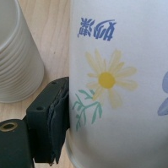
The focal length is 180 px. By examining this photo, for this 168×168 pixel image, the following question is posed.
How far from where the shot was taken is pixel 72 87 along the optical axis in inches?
3.17

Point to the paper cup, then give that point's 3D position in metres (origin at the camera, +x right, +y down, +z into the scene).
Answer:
[131,71], at (0.016, -0.004, 0.061)

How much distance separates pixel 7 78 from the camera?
0.155 meters

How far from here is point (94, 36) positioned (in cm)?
6.3

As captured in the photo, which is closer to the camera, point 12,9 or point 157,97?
point 157,97

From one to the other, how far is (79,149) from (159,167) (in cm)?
3.8

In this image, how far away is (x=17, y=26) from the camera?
0.429 ft

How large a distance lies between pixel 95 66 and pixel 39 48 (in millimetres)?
179

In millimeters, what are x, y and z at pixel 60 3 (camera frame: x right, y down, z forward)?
(-31, -110, 256)

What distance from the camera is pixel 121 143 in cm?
7.2

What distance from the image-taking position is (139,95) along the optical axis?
0.209 feet

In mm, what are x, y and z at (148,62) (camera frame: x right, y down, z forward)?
(22, -7, 59)

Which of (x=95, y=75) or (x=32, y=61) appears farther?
(x=32, y=61)

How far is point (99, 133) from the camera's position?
75 millimetres

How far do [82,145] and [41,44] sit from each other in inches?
6.93

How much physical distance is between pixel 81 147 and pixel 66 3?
22.2 centimetres

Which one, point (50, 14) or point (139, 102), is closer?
point (139, 102)

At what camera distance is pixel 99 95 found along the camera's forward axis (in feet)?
0.228
